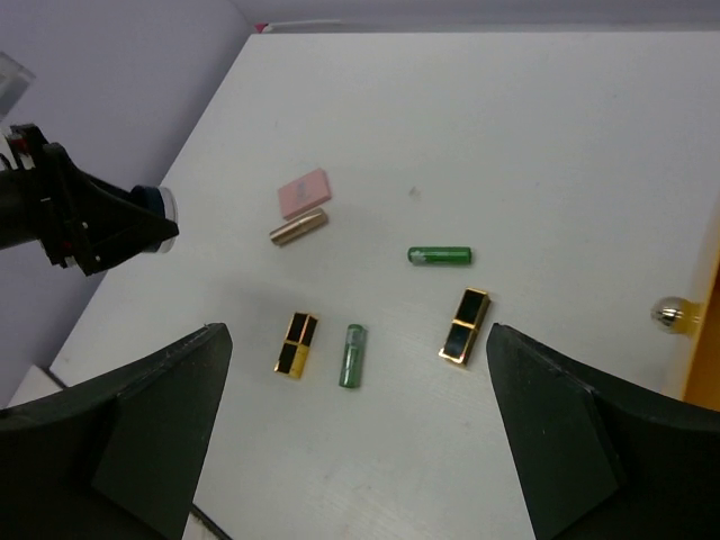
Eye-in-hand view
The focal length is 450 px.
### Relative to the point where the closed fingertips meet, find the position of the green tube along the camera axes x right, y down, z forward. Give the answer in centimeters.
(-0.6, 7.4, 32.6)

### State the position of the drawer knob relative to the fingertips of the gripper as x, y, z values in centimeters, with the camera axes being x right, y down, z forward.
(18.6, 0.6, 10.8)

